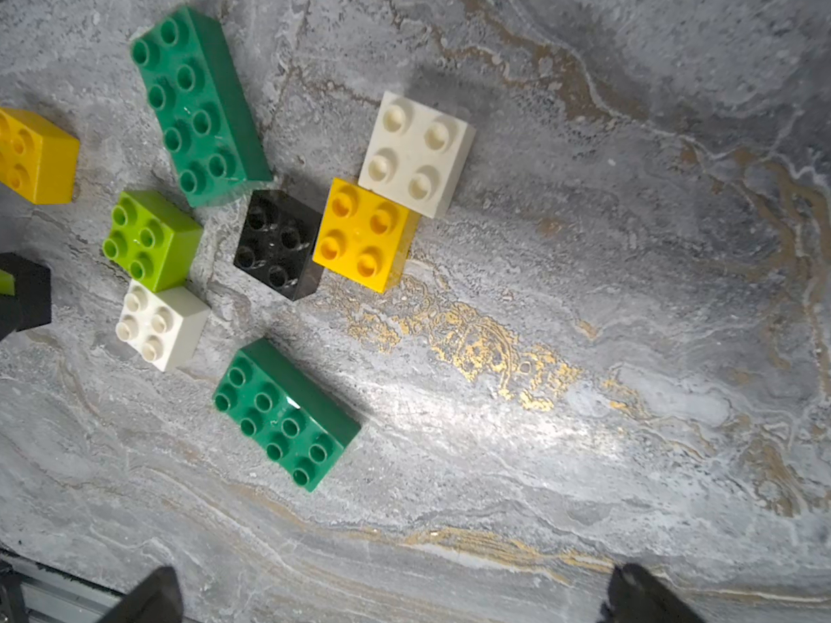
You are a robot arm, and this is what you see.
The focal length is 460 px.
the shorter green brick at (301, 428) distance to camera: 20.0 centimeters
the shorter green brick at (301, 428) longest dimension: 6.1 centimeters
the shorter green brick at (301, 428) aperture needed: 3.6 centimeters
